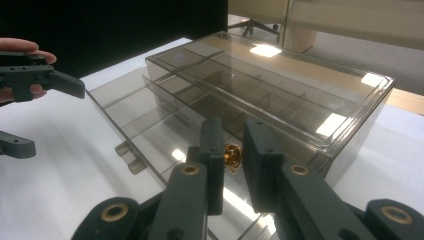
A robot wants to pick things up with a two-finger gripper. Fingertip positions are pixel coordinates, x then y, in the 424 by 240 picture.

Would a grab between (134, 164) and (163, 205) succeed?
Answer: No

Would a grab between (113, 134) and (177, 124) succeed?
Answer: No

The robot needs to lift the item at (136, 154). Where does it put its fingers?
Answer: [[117, 182], [154, 158]]

